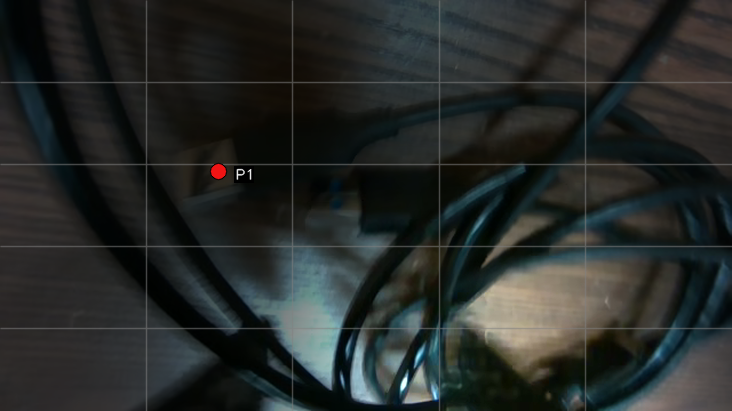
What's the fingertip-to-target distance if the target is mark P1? 0.054 m
